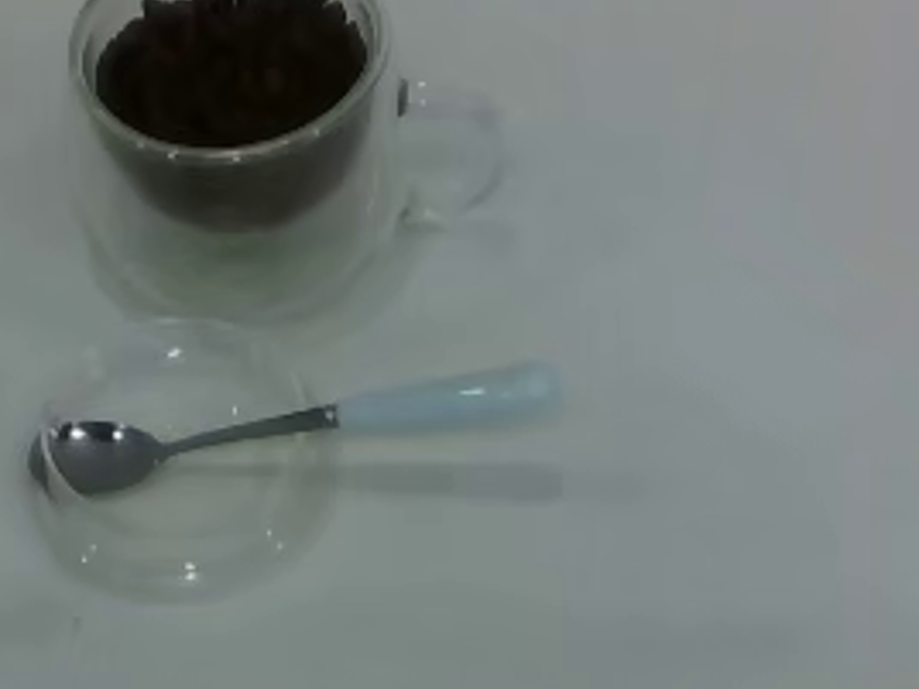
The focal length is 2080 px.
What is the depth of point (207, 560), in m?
0.56
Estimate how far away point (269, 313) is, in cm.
60.9
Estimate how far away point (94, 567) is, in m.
0.57
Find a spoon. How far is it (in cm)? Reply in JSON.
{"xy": [101, 461], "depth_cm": 58.0}
